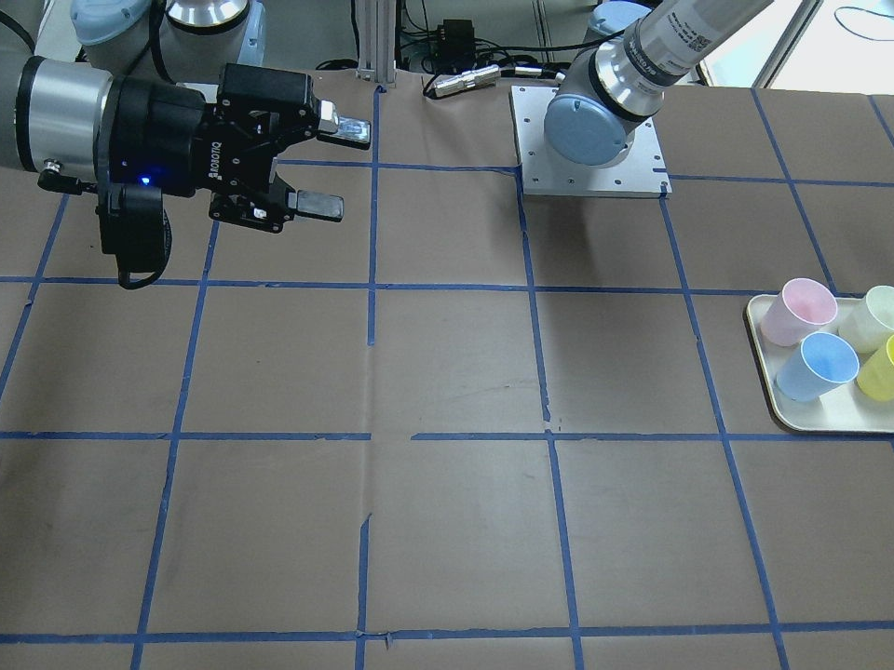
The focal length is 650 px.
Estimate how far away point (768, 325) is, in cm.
93.3
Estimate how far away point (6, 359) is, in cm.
88.1
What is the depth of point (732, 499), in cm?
83.2
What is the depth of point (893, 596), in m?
0.78
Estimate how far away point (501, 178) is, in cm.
109.2
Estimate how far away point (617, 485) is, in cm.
83.6
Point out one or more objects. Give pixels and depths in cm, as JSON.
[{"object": "aluminium frame post", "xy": [375, 19], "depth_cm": 109.2}, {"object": "pink plastic cup", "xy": [800, 306], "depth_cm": 93.7}, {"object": "silver cable connector", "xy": [490, 74], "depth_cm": 120.0}]
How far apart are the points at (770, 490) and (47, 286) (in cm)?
103.9
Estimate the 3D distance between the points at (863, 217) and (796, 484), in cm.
52.7
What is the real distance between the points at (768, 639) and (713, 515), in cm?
14.7
